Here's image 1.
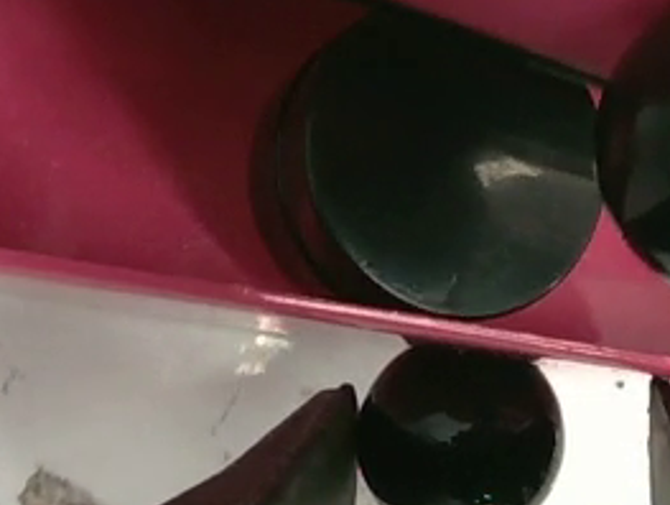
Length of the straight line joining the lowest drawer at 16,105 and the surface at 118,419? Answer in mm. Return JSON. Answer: {"result_mm": 50}
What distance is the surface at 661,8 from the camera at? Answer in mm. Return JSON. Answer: {"result_mm": 96}
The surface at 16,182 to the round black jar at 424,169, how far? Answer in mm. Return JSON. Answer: {"result_mm": 62}
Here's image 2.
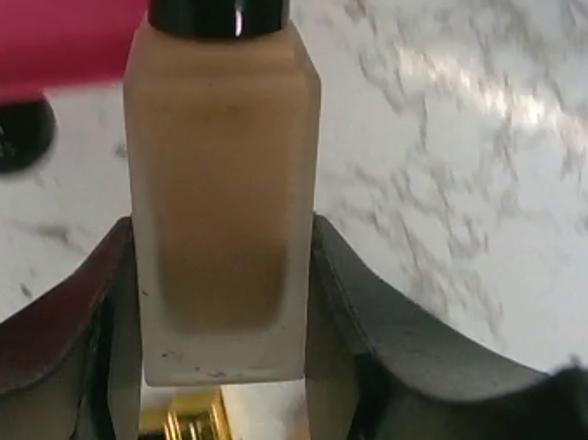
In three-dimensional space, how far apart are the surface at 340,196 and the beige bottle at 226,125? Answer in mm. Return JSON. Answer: {"result_mm": 211}
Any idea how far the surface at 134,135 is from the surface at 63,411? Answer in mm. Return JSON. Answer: {"result_mm": 54}
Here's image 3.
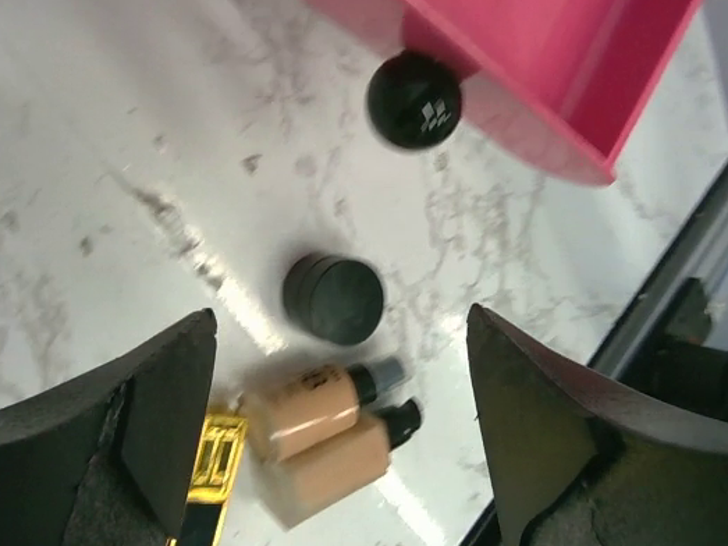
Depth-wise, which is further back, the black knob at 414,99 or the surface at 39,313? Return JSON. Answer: {"result": "surface at 39,313"}
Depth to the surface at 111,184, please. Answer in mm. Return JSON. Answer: {"result_mm": 232}
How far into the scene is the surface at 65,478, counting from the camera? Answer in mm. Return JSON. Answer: {"result_mm": 69}
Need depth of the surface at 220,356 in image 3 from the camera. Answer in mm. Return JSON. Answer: {"result_mm": 271}
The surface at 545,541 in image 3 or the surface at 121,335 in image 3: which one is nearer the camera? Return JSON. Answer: {"result": "surface at 545,541 in image 3"}
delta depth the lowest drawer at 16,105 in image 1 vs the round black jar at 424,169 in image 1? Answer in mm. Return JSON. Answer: {"result_mm": 26}
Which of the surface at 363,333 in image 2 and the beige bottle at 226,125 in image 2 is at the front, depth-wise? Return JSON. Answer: {"result": "surface at 363,333 in image 2"}
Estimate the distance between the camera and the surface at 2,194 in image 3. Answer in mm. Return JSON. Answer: {"result_mm": 209}
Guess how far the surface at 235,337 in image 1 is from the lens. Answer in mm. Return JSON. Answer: {"result_mm": 172}
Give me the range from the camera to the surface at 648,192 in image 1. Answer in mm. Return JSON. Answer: {"result_mm": 90}
